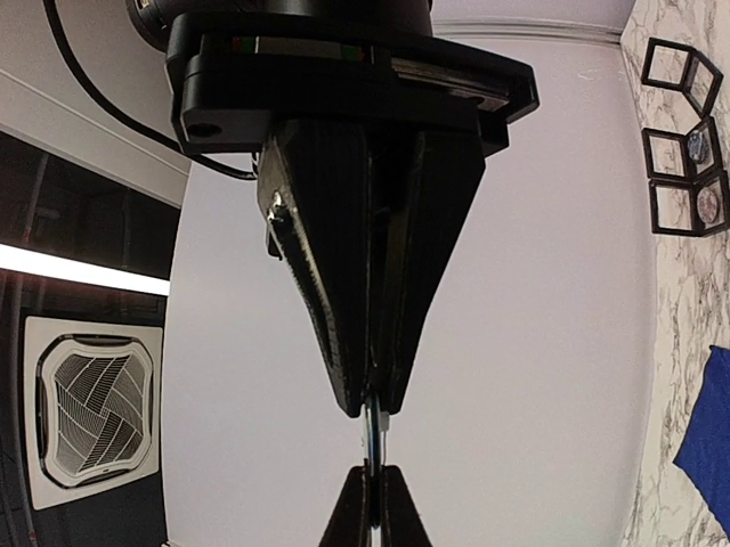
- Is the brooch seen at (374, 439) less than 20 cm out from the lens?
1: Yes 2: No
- 1
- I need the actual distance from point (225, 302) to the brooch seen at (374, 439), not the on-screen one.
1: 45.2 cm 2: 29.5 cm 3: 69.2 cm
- 3
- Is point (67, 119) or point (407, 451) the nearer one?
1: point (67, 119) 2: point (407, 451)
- 2
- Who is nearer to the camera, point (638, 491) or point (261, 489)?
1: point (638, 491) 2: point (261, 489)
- 1
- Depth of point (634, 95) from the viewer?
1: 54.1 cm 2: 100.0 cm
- 1
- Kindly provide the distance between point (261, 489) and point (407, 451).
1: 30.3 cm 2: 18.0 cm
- 1
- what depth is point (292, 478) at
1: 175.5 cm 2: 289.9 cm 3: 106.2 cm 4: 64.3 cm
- 4
